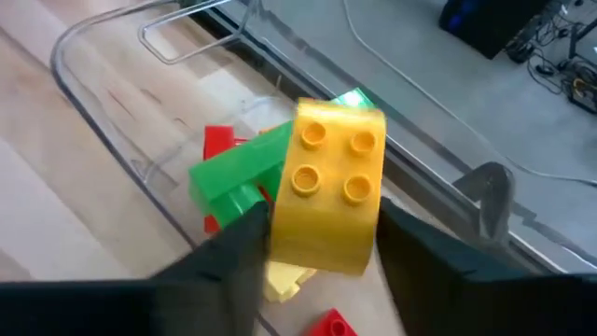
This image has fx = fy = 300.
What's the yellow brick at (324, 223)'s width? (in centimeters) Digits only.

3.2

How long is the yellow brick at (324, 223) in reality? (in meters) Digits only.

0.057

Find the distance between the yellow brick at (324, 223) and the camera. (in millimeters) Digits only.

95

